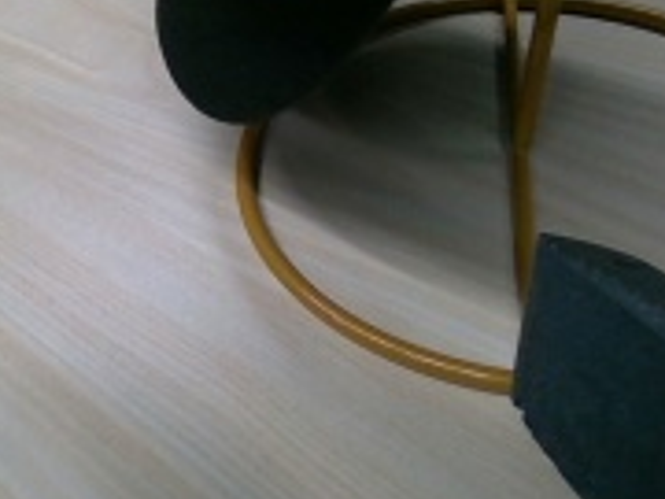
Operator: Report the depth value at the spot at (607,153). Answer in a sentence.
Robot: In this image, the depth of the spot at (607,153) is roughly 24.4 cm.
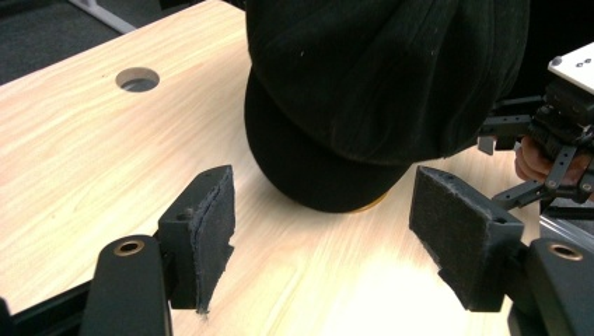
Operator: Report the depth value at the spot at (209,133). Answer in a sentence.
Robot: In this image, the depth of the spot at (209,133) is roughly 35.4 cm.
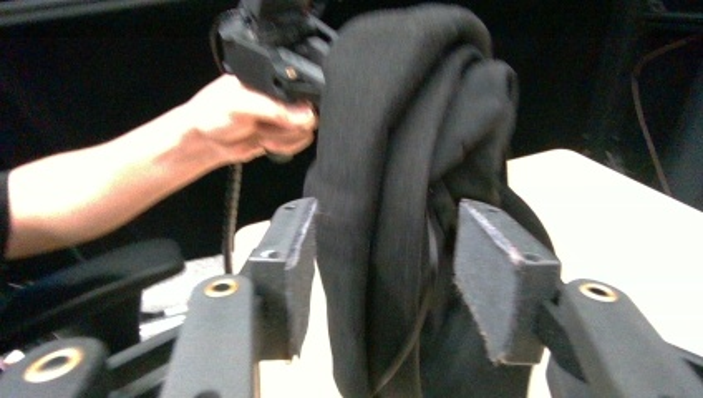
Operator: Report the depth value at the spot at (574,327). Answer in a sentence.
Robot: In this image, the depth of the spot at (574,327) is roughly 5.8 cm.
